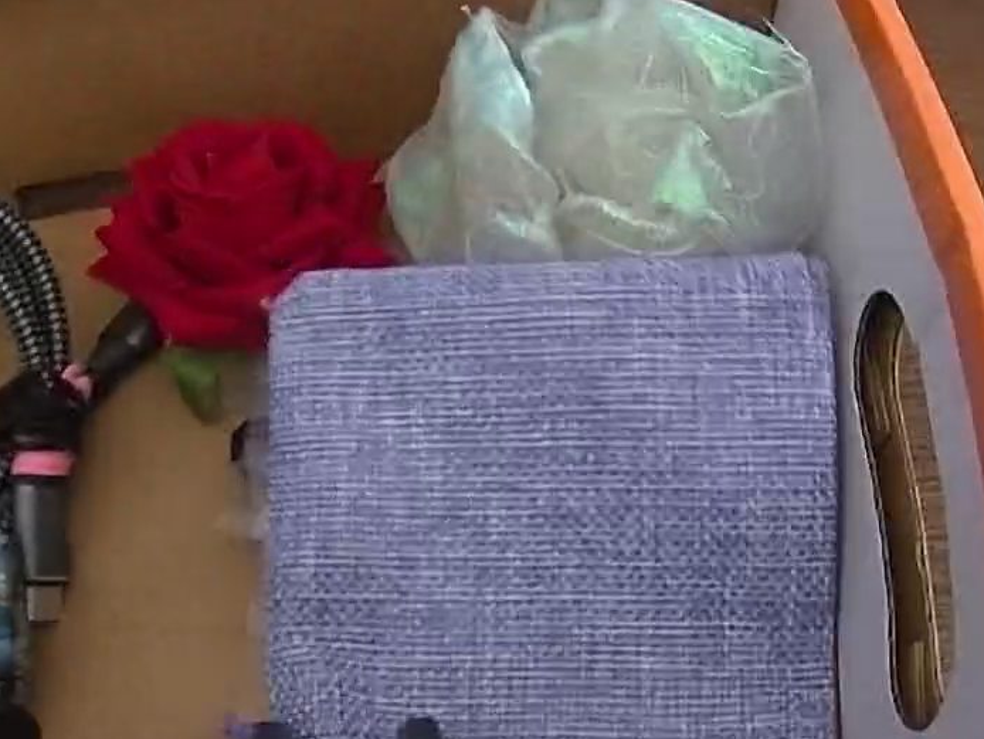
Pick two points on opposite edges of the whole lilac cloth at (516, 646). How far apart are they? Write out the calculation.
Real span: about 9.4 cm
Edges: (270, 653), (833, 638)
Span in pixels = sqrt((833 - 270)^2 + (653 - 638)^2) = 563 px
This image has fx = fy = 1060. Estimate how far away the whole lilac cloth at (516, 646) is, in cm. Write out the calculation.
Distance = focal length * real span / span in pixels = 1060 * 9.4 / 563 = 17.7 cm
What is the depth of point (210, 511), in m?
0.205
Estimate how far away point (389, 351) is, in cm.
18.0
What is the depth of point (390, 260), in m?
0.206
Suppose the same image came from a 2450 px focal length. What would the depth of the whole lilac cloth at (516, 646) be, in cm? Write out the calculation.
Distance = focal length * real span / span in pixels = 2450 * 9.4 / 563 = 40.9 cm
